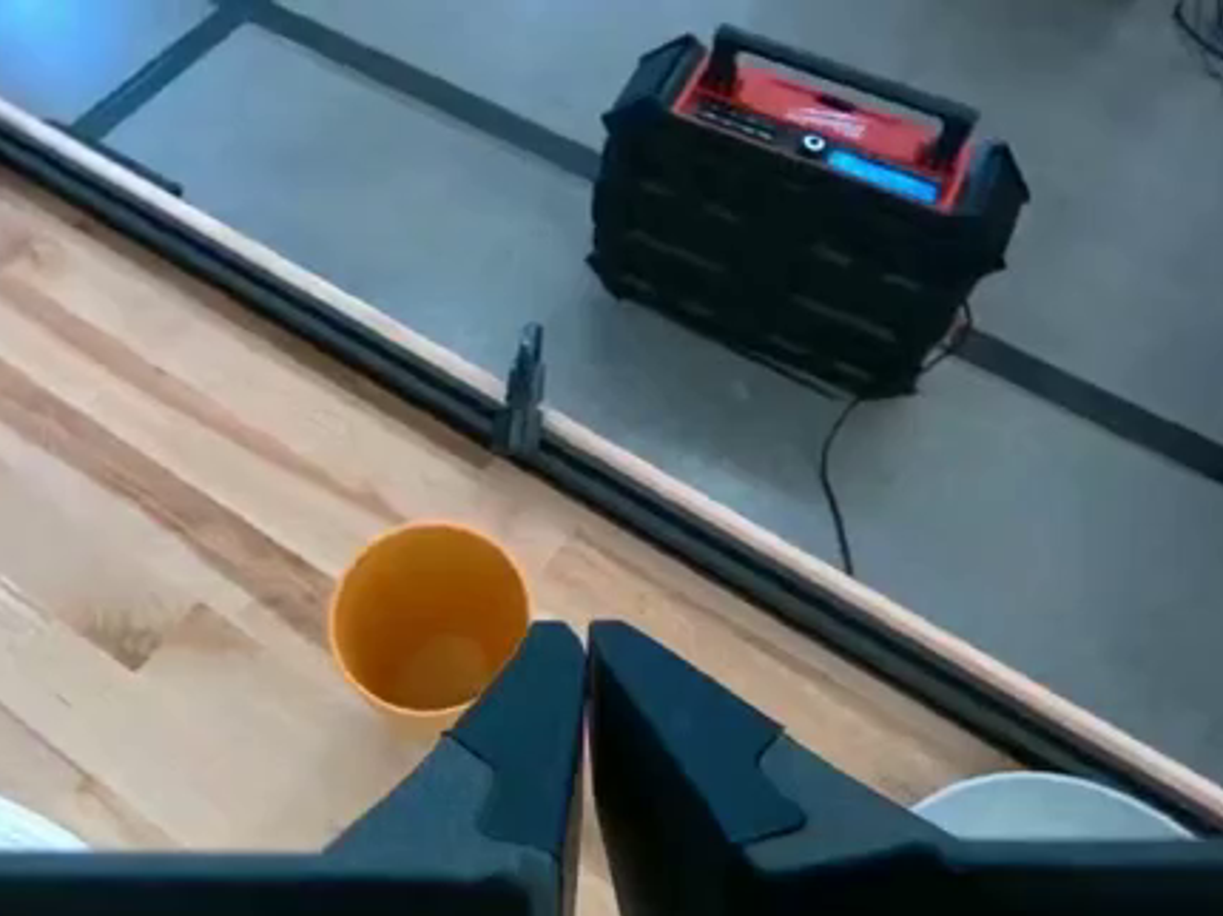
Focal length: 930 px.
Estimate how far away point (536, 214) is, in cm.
160.7
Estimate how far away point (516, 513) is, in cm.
48.7
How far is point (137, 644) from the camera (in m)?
0.454
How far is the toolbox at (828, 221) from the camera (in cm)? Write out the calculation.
Actual size: about 51.6 cm
Edge pixels: (607, 144), (983, 275)
Apparent size = sqrt((983 - 607)^2 + (275 - 144)^2) = 398 px
Distance from the camera = focal length * actual size / apparent size = 930 * 51.6 / 398 = 120.6 cm
